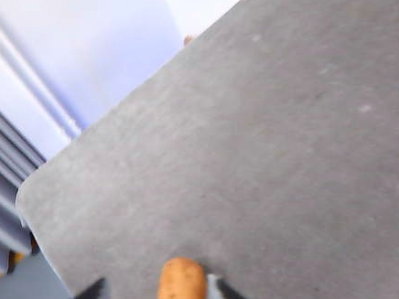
**In the wrist view, how should the gripper be shifted to sit in line with the potato near (183, 292)? [cm] A rough figure will do. Write numbers in words.**
right: two centimetres, down: twenty-one centimetres

**Tell me the along-axis distance from the gripper's tips to the potato near (183, 292). [cm] A rough figure will do. Write numbers in words.**
thirty-one centimetres

